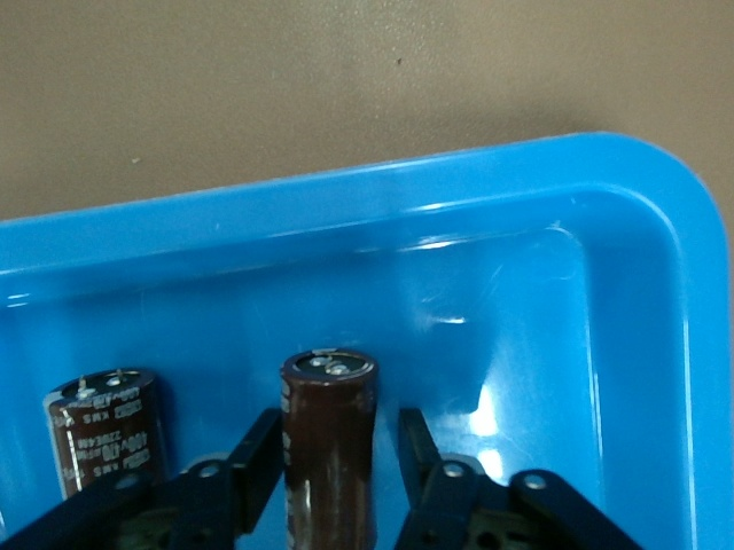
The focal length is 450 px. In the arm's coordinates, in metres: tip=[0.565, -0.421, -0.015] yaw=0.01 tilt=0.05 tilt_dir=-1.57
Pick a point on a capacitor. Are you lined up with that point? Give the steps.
Capacitor: pixel (329, 384)
Where the gripper would land: (342, 447)
Offset right in the picture ~ 0.000 m
Offset up in the picture ~ 0.042 m
Picture right, in the arm's axes = (cos(yaw), sin(yaw)) = (cos(0.01), sin(0.01)) = (1.000, 0.010)
Picture up, in the arm's axes = (-sin(yaw), cos(yaw)) = (-0.010, 1.000)
Move = offset right * picture right + offset up * picture up = 0.000 * (1.000, 0.010) + 0.042 * (-0.010, 1.000) = (0.000, 0.042) m
Goal = tip + move = (0.565, -0.421) + (0.000, 0.042) = (0.565, -0.379) m
Distance to move = sqrt(0.000**2 + 0.042**2) = 0.042 m
Lined up (within 0.02 m)? 0.042 >= 0.02, so no
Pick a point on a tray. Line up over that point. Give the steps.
Tray: pixel (533, 289)
Where the gripper would land: (342, 447)
Offset right in the picture ~ 0.066 m
Offset up in the picture ~ 0.060 m
Picture right, in the arm's axes = (cos(yaw), sin(yaw)) = (cos(0.01), sin(0.01)) = (1.000, 0.010)
Picture up, in the arm's axes = (-sin(yaw), cos(yaw)) = (-0.010, 1.000)
Move = offset right * picture right + offset up * picture up = 0.066 * (1.000, 0.010) + 0.060 * (-0.010, 1.000) = (0.065, 0.061) m
Goal = tip + move = (0.565, -0.421) + (0.065, 0.061) = (0.630, -0.360) m
Distance to move = sqrt(0.065**2 + 0.061**2) = 0.089 m
Lined up already (within 0.02 m)? 0.089 >= 0.02, so no
